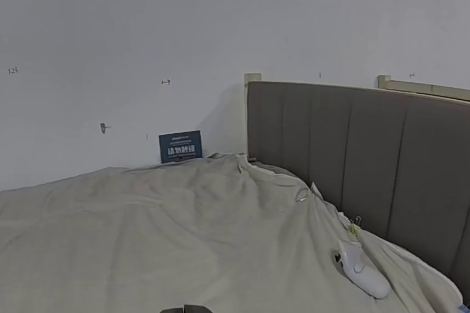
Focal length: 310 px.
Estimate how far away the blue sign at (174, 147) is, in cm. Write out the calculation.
True span ≈ 17.3 cm
Edge pixels: (160, 149), (201, 144)
Span in pixels = sqrt((201 - 160)^2 + (149 - 144)^2) = 41 px
Distance = focal length * true span / span in pixels = 310 * 17.3 / 41 = 130.8 cm
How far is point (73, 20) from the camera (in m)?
1.06
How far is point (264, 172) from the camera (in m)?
0.92
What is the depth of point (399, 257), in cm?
44.8
